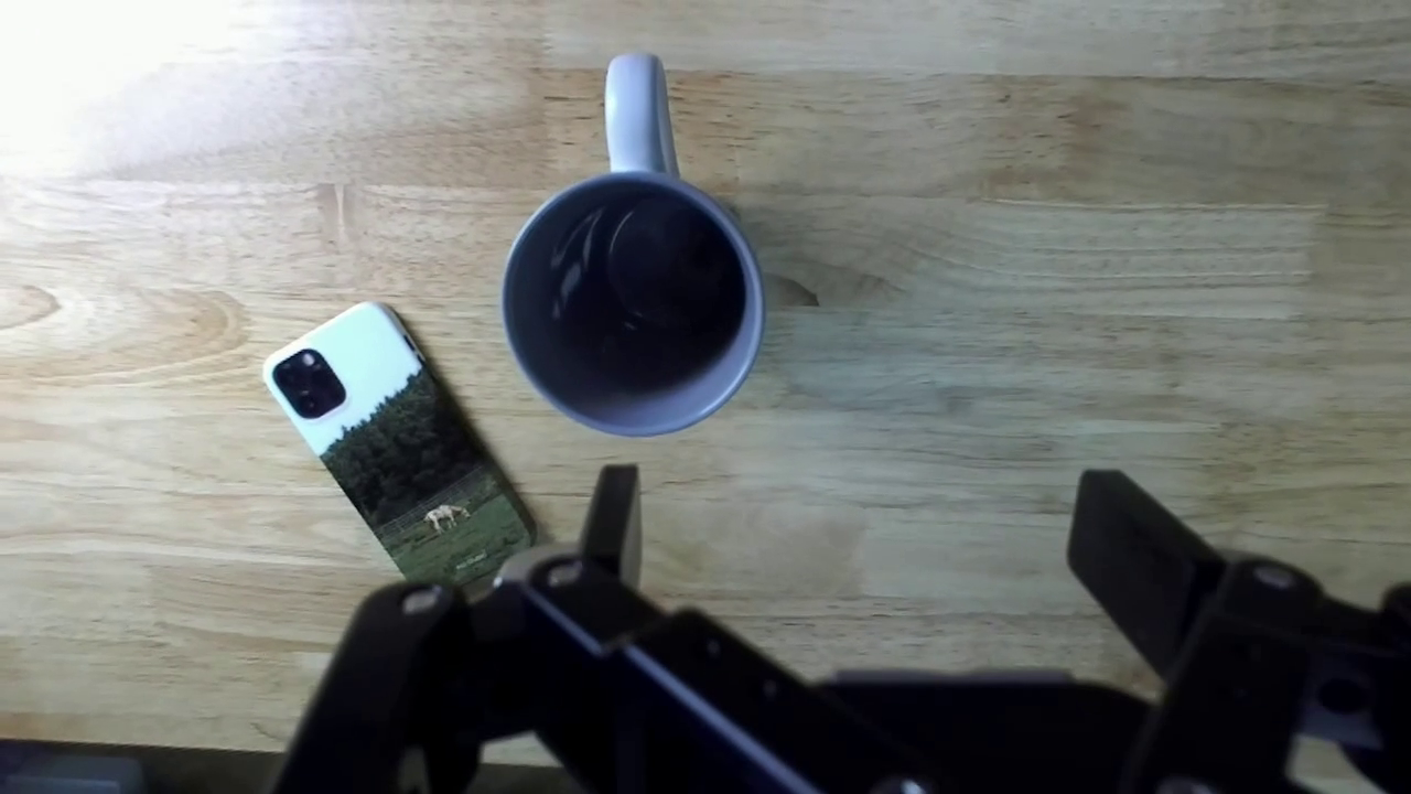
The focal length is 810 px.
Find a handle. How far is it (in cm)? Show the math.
Position in the image: (638, 117)
Opposite edges: (628, 54), (644, 170)
Size in the image = √((644 − 628)² + (170 − 54)²) = 117 px
True size ≈ 3.8 cm
Distance from the camera = focal length × true size ÷ size in the image = 810 × 3.8 ÷ 117 = 26.3 cm
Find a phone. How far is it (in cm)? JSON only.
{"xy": [404, 451], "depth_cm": 40.3}
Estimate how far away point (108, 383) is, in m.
0.410
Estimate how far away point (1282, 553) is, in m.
0.405
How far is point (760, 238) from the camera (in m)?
0.371
